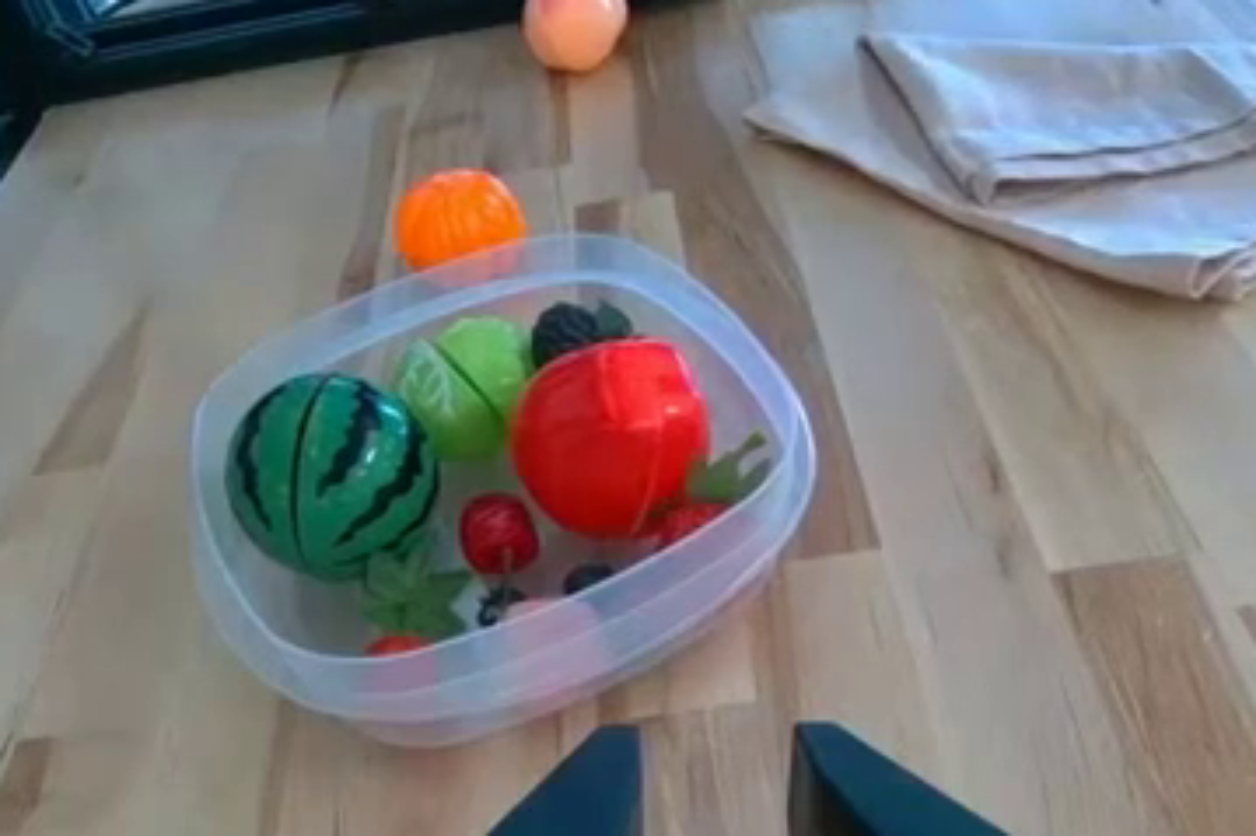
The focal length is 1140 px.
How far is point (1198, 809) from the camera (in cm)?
26.2
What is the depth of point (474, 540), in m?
0.324
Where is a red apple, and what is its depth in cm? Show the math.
Pixel: (607, 431)
Edges: (532, 497), (690, 370)
Apparent size = sqrt((690 - 532)**2 + (497 - 370)**2) = 203 px
True size ~ 5.6 cm
Depth = focal length * true size / apparent size = 1140 * 5.6 / 203 = 31.4 cm
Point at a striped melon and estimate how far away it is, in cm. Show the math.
Pixel: (334, 466)
Edges: (236, 437), (427, 514)
Apparent size = sqrt((427 - 236)**2 + (514 - 437)**2) = 206 px
True size ~ 5.6 cm
Depth = focal length * true size / apparent size = 1140 * 5.6 / 206 = 31.0 cm
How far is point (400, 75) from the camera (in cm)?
61.9
